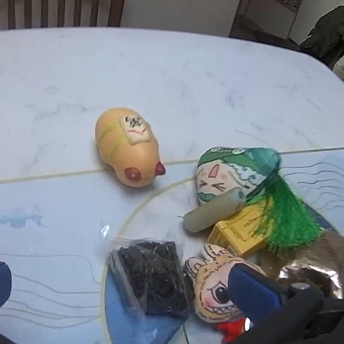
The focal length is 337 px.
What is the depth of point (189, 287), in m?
0.211
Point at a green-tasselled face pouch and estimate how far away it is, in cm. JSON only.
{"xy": [237, 173], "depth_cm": 24.6}
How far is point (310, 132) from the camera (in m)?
0.387
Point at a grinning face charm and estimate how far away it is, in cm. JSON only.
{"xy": [212, 291], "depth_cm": 20.0}
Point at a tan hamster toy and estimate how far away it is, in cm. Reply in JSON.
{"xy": [126, 152], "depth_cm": 25.6}
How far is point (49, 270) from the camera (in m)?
0.224
